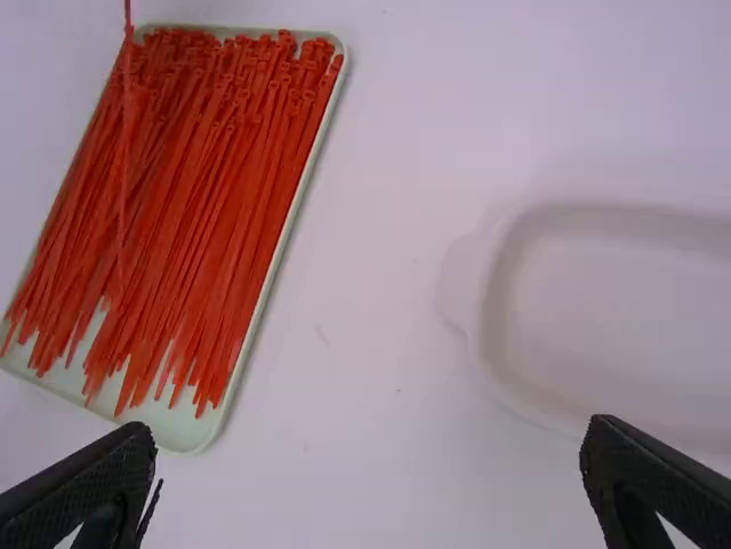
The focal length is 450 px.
Operator: In 3D, how far are the fingertips from the shallow white container at <587, 291>? Use centimetres. Answer in JSON.
Robot: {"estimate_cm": 24.8}
